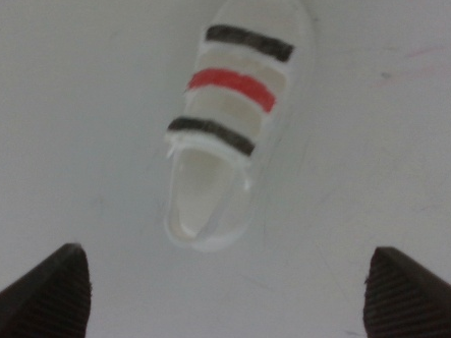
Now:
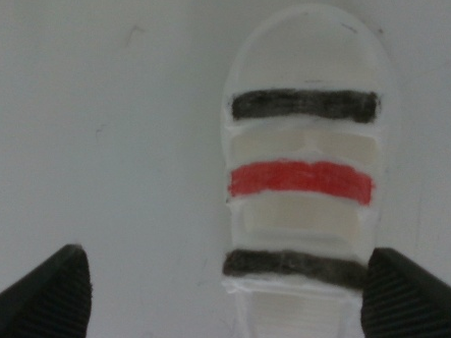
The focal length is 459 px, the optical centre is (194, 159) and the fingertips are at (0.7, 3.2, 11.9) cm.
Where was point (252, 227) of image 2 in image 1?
[195, 108]
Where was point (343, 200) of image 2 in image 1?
[254, 102]
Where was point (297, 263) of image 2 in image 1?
[213, 127]
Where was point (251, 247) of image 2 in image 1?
[191, 118]
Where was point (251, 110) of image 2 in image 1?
[218, 36]
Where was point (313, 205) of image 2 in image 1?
[235, 100]
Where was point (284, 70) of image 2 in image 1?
[246, 20]
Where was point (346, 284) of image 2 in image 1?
[238, 148]
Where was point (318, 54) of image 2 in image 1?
[269, 17]
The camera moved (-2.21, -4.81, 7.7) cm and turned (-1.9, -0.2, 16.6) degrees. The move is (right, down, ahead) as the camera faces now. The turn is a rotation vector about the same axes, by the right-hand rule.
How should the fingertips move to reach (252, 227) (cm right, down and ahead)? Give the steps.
In image 1: (195, 108)
Lens distortion: small
With the camera's turn undone = (195, 108) rotated by (1.9, 0.2, -16.6) degrees = (180, 94)
Parallax in y = 94 − 227 = -133 px
Pixels from centre = 94 − 159 = -65 px
Depth = (focal length × move down − pixels from centre × move ahead) ÷ parallax = (459 × (-4.81) − (-65) × 7.7) ÷ (-133) = (-2207.79 − (-500.5)) ÷ (-133) = -1707.29 ÷ (-133) = 12.8 cm
Right of the camera = (x − centre x) × depth ÷ focal length = (252 − 194) × 12.8 ÷ 459 = 1.6 cm
Down from the camera = (y − centre y) × depth ÷ focal length = (227 − 159) × 12.8 ÷ 459 = 1.9 cm
Offset = (right, down, depth) − fingertips = (1.6, 1.9, 12.8) − (0.7, 3.2, 11.9) = (0.9, -1.3, 0.9) cm
Would closing now pinch that exact spot? maybe
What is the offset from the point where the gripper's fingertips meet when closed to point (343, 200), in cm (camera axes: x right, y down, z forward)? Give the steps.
In image 1: (254, 102)
Lens distortion: small
With the camera's turn undone = (254, 102) rotated by (1.9, 0.2, -16.6) degrees = (235, 72)
Parallax in y = 72 − 200 = -128 px
Pixels from centre = 72 − 159 = -87 px
Depth = (focal length × move down − pixels from centre × move ahead) ÷ parallax = (459 × (-4.81) − (-87) × 7.7) ÷ (-128) = (-2207.79 − (-669.9)) ÷ (-128) = -1537.89 ÷ (-128) = 12.0 cm
Right of the camera = (x − centre x) × depth ÷ focal length = (343 − 194) × 12.0 ÷ 459 = 3.9 cm
Down from the camera = (y − centre y) × depth ÷ focal length = (200 − 159) × 12.0 ÷ 459 = 1.1 cm
Offset = (right, down, depth) − fingertips = (3.9, 1.1, 12.0) − (0.7, 3.2, 11.9) = (3.2, -2.1, 0.1) cm
Would closing now pinch that exact spot? no
